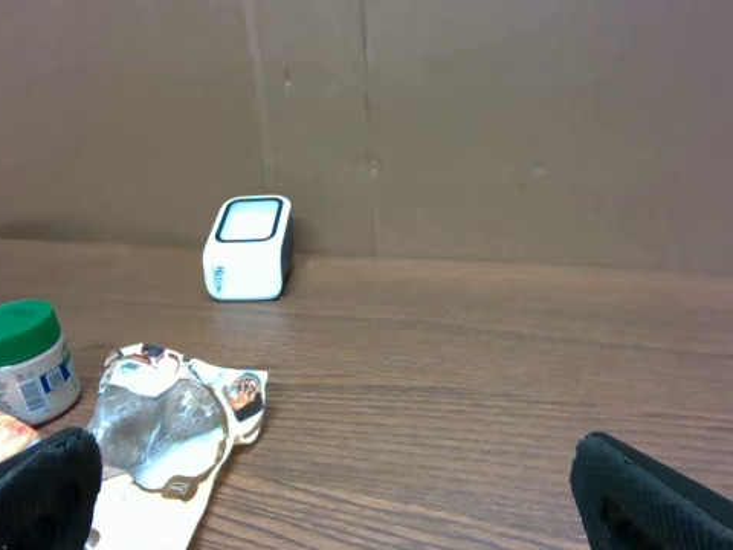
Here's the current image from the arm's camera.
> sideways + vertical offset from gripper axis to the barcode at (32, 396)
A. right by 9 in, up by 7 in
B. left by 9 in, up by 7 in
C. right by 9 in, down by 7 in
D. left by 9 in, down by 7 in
D
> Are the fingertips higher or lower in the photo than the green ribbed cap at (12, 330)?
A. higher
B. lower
B
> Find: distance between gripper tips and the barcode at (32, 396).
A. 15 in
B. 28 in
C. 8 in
A
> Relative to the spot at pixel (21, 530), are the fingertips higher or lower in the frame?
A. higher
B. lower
A
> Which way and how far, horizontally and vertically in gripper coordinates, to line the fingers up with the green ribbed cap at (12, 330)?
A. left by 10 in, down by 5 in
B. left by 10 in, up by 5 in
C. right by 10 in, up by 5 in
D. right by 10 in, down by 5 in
A
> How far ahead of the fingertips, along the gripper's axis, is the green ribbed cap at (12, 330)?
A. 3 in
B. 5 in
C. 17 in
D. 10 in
D
